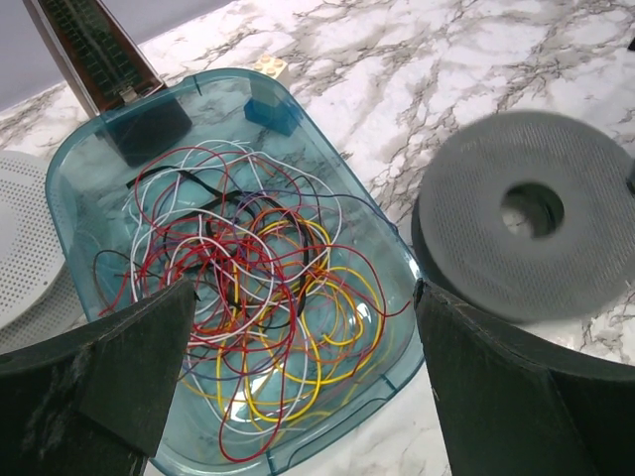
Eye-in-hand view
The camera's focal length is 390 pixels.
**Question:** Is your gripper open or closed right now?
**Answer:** Your gripper is open, with a wide gap between its two dark fingers.

**Question:** Need the left-right offset of the spot @ (271, 112) wrt the fingertips. Report lengths in cm. A rough figure will do. Tell me briefly.
**Answer:** Just about 5 centimeters to the left.

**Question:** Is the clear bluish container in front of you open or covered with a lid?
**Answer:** It is open, with no lid on it.

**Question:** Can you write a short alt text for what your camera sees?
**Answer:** A robot gripper hovers over a translucent teal bin of tangled colourful wires on a marble-patterned surface, with a round grey object beside it.

**Question:** how far away is the spot @ (271, 112) from the camera in this shot
Report lengths in cm. A rough figure will do. Tell me briefly.
**Answer:** Somewhere near 45 centimeters.

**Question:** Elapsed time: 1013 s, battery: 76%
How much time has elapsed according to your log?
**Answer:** The elapsed time is 1013 s.

